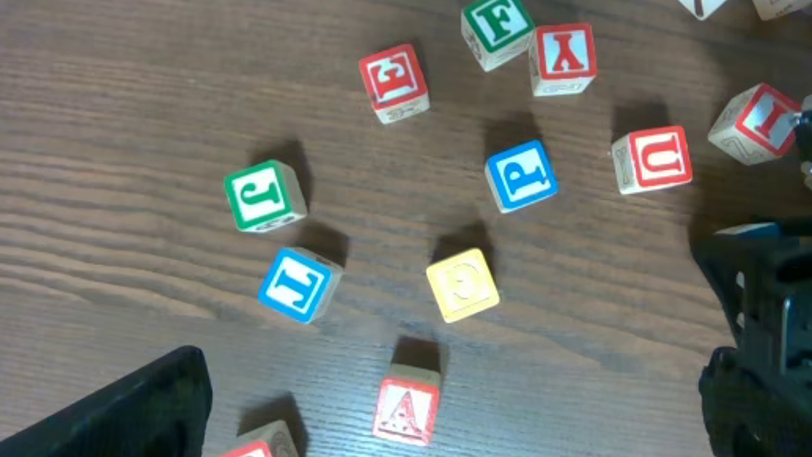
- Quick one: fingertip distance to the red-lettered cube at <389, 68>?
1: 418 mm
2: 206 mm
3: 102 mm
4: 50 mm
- 2
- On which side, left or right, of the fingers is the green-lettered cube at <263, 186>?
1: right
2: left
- 2
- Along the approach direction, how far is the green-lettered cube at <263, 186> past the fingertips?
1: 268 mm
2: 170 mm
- 2
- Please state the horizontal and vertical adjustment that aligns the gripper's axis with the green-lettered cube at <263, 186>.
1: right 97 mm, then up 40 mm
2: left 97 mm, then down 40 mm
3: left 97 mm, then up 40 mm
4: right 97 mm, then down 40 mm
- 2
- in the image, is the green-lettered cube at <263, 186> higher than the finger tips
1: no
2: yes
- 2
